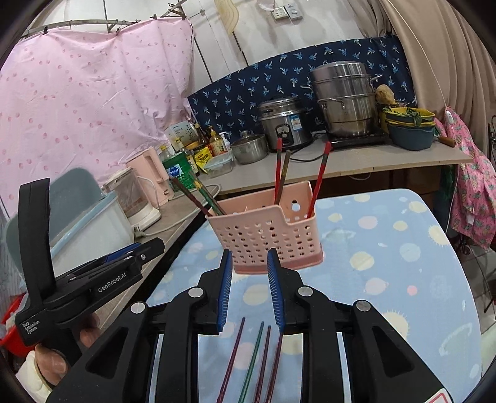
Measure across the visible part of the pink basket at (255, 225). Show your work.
Actual size ~ 17.6 cm
Opposite edges: (219, 241), (316, 222)
Size in the image = sqrt((316 - 219)**2 + (241 - 222)**2) = 99 px
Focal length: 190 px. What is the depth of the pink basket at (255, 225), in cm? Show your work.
Distance = focal length * actual size / size in the image = 190 * 17.6 / 99 = 33.8 cm
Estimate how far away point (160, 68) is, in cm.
83.7
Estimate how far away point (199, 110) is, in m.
1.19
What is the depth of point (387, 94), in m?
0.59
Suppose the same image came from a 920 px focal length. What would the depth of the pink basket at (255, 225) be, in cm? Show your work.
Distance = focal length * actual size / size in the image = 920 * 17.6 / 99 = 163.6 cm
